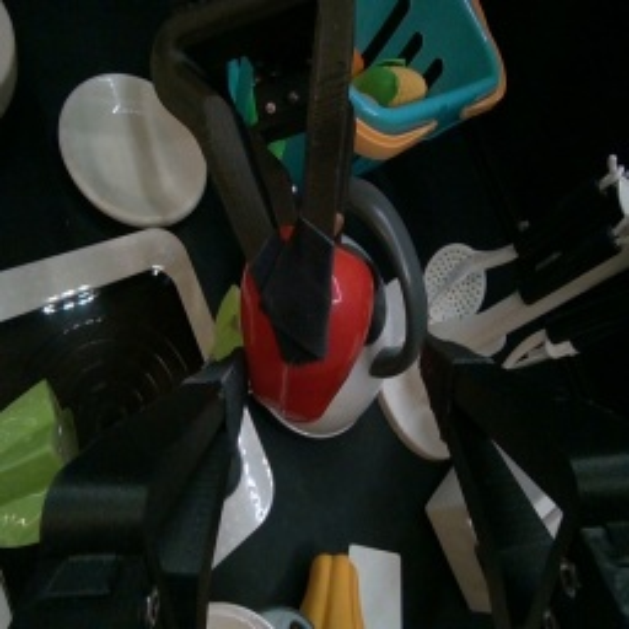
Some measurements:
(1) In this picture, how far from the camera is the surface at (197, 165)? Tell me briefly.
Solution: The range from the camera to the surface at (197, 165) is 29.8 centimetres.
